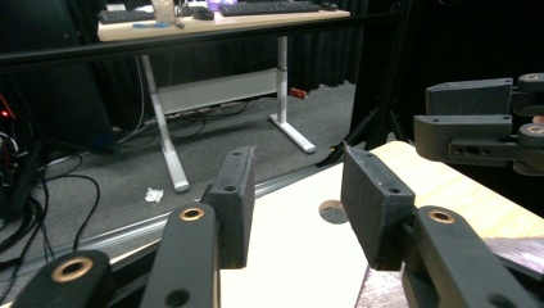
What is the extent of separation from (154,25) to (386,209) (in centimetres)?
111.4

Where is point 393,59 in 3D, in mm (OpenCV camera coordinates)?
(571, -439, 1291)

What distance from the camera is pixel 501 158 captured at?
12.4cm

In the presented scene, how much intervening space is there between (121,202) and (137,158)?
35.3 centimetres

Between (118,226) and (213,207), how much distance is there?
1.298 m

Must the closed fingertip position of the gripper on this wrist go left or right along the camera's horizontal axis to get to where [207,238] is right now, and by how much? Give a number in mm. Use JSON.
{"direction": "left", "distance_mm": 24}

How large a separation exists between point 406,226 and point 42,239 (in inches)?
57.17

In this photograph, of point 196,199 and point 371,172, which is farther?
point 196,199

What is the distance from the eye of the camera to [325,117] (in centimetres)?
199.9

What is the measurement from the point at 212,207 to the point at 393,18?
1381 millimetres

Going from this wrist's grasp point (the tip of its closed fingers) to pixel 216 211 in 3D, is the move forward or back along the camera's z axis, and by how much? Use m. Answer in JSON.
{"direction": "back", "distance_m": 0.038}

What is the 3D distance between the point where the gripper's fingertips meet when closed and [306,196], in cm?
34.0

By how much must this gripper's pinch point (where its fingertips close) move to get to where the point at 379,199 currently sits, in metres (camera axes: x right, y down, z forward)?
(0.019, 0.006, -0.037)

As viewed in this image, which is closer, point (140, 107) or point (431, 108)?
point (431, 108)

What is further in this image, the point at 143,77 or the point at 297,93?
the point at 297,93

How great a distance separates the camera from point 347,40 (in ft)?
7.631

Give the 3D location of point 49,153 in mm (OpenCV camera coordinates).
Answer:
(-1295, -2, 1610)

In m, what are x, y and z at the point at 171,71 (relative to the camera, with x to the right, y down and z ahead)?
(-0.616, -0.509, 1.711)

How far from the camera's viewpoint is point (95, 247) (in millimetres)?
1049

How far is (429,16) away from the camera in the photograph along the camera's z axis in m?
1.203

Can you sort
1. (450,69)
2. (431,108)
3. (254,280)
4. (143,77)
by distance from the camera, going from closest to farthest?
1. (431,108)
2. (254,280)
3. (450,69)
4. (143,77)

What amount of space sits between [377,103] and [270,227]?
1.232m

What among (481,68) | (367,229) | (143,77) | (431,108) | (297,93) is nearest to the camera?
(367,229)

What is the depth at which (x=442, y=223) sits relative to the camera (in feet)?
0.211

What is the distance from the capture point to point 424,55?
4.163 feet

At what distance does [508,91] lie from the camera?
14.6 centimetres

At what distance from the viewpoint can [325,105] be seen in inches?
84.86
